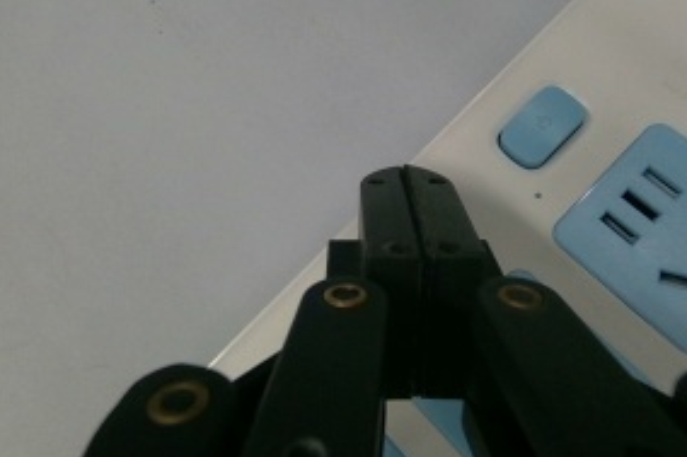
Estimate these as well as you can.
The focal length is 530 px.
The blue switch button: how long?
0.7 inches
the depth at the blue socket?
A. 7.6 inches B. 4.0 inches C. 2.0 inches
B
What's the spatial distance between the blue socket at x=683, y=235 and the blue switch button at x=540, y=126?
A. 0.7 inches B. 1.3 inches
B
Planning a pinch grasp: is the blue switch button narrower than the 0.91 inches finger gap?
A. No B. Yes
B
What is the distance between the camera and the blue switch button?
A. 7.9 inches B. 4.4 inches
B
